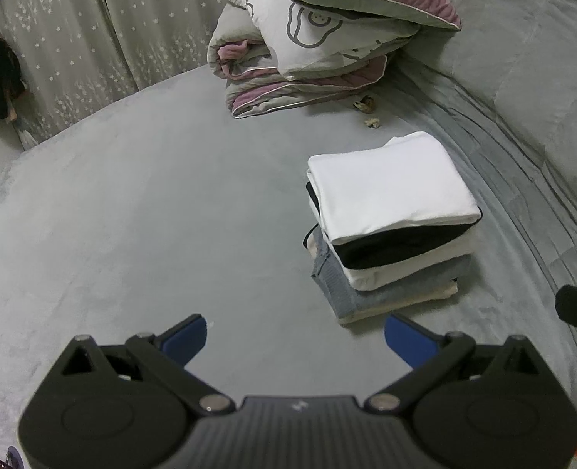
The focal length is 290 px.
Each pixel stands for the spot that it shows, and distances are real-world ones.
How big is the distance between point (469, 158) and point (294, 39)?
1.507ft

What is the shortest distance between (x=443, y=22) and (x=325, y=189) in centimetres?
50.0

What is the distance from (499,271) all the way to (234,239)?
44.1 cm

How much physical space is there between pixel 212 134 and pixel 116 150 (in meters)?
0.314

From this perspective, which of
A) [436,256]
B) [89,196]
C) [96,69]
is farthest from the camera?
[96,69]

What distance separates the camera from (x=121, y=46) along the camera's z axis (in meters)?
1.502

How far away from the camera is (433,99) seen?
1.888 feet

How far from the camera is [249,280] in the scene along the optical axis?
40.3 centimetres

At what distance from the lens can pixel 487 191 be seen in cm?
45.1

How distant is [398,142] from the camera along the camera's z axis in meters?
0.371

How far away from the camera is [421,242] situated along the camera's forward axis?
0.285m

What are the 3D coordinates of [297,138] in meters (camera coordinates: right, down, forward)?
(0.018, -0.209, 0.598)

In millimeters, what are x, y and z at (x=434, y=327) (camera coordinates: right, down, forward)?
(206, 130, 351)

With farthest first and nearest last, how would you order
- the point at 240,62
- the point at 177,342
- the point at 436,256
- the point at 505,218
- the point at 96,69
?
1. the point at 96,69
2. the point at 240,62
3. the point at 505,218
4. the point at 436,256
5. the point at 177,342

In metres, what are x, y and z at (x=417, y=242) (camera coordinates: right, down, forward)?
(0.138, 0.007, 0.285)

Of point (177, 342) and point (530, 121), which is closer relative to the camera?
point (177, 342)

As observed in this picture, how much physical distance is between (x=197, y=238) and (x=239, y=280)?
10.9cm

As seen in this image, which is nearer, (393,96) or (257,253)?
(257,253)

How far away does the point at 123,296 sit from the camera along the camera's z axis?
39.3 centimetres

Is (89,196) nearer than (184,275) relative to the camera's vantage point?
No

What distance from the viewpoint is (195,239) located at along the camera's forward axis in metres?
0.451

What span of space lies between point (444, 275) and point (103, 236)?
58.9cm

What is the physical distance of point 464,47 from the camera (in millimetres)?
413
